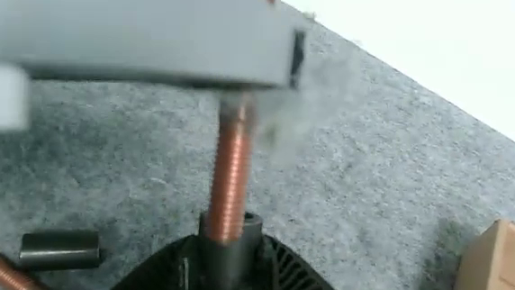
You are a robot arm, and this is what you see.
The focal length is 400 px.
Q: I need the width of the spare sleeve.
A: 0.7 inches
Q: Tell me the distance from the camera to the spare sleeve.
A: 7.4 inches
